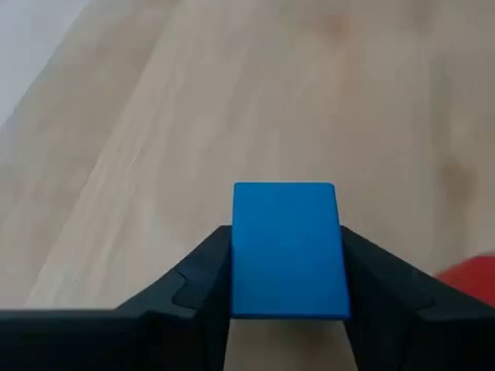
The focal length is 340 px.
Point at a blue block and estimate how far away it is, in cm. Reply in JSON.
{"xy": [289, 268], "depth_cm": 8.7}
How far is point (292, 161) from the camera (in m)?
0.14
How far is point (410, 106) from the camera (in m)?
0.15
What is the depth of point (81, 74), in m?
0.16
